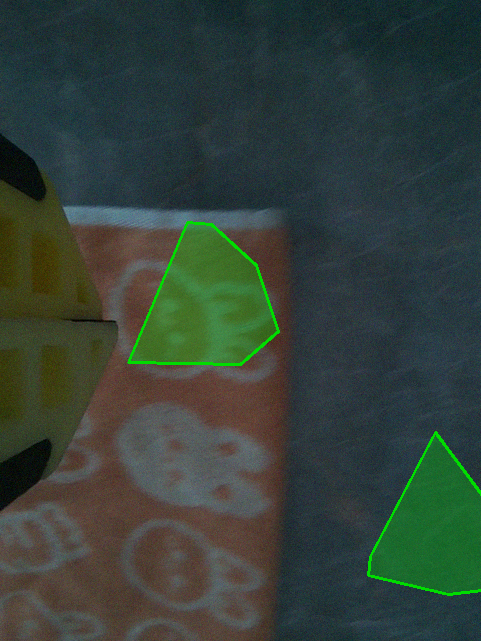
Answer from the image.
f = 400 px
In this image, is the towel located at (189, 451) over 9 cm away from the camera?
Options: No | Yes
Yes
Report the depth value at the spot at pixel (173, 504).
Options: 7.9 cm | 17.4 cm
17.4 cm
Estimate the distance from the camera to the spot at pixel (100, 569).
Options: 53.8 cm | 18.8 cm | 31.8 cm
18.8 cm
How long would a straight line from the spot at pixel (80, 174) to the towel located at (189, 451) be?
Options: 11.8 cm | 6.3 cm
11.8 cm
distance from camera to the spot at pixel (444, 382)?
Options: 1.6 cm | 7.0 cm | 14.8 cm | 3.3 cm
14.8 cm
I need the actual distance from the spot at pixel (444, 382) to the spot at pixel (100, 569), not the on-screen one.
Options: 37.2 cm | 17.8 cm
17.8 cm
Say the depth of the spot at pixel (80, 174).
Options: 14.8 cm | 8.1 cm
14.8 cm
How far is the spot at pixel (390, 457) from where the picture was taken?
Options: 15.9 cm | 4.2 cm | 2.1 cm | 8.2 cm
15.9 cm
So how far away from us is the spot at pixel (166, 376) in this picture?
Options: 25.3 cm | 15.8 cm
15.8 cm
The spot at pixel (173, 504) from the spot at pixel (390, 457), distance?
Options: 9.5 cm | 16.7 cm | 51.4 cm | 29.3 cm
9.5 cm
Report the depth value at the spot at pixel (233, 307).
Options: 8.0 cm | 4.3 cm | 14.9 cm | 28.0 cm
14.9 cm
